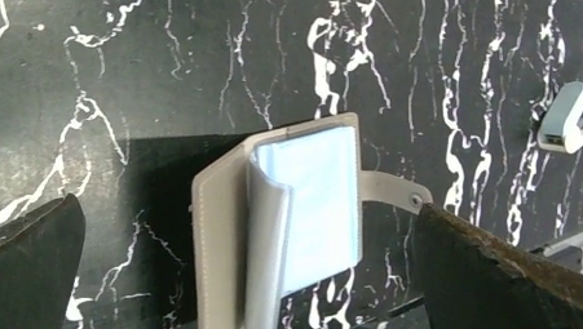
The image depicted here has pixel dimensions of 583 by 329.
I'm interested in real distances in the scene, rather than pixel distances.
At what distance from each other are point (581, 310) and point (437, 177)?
37.1 centimetres

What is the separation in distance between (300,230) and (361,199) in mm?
57

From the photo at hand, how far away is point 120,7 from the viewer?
9.86 inches

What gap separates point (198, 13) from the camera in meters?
0.278

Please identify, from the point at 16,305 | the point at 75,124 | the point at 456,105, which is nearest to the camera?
the point at 16,305

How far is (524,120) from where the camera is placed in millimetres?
516

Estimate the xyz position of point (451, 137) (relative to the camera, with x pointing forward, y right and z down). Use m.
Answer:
(0.447, 0.125, -0.022)

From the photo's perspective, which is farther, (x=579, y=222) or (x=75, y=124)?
(x=579, y=222)

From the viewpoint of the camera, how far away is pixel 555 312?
0.082 metres

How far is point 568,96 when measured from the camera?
539 millimetres

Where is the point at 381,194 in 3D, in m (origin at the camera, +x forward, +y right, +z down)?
(0.380, 0.060, 0.020)

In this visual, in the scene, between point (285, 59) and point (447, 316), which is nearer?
point (447, 316)

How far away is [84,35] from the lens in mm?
242

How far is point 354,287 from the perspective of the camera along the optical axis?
40.1 cm

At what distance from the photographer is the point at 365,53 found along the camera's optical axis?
36.3cm

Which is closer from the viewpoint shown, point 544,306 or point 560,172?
point 544,306

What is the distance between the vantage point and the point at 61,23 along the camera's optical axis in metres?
0.235

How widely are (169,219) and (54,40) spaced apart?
0.108 m

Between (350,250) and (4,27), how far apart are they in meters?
0.244

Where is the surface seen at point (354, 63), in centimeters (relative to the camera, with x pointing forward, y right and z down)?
(35.9, 4.0, -6.5)

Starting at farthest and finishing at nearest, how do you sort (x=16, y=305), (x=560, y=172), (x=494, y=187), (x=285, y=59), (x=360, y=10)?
(x=560, y=172) → (x=494, y=187) → (x=360, y=10) → (x=285, y=59) → (x=16, y=305)

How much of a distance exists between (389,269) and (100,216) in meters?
0.236

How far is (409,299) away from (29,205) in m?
0.307
